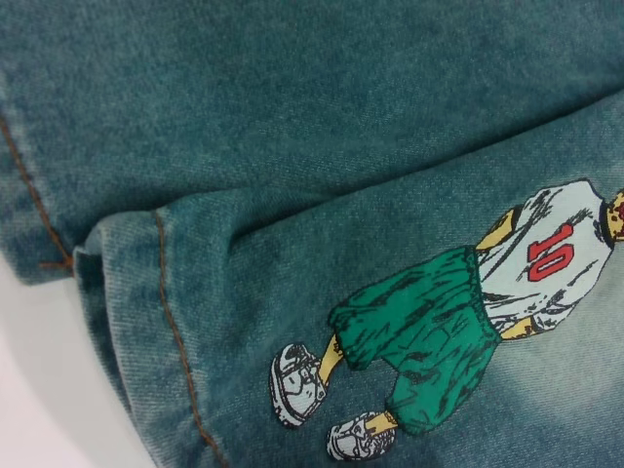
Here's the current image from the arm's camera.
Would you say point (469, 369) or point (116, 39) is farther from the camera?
Point (469, 369)
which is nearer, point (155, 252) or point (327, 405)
Point (155, 252)
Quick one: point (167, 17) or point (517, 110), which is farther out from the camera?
Point (517, 110)
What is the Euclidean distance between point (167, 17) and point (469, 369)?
Roughly 153 mm
